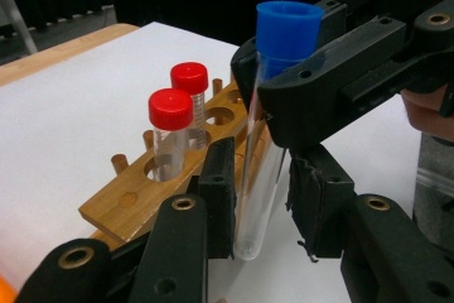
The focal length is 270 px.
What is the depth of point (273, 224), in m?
0.237
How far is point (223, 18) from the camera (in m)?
1.052
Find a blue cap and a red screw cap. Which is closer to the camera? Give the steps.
Blue cap: at (284, 44), depth ≈ 7.4 cm
Red screw cap: at (170, 104), depth ≈ 12.7 cm
Comparison: 7.4 < 12.7
Closer to the camera: blue cap
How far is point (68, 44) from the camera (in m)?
0.497
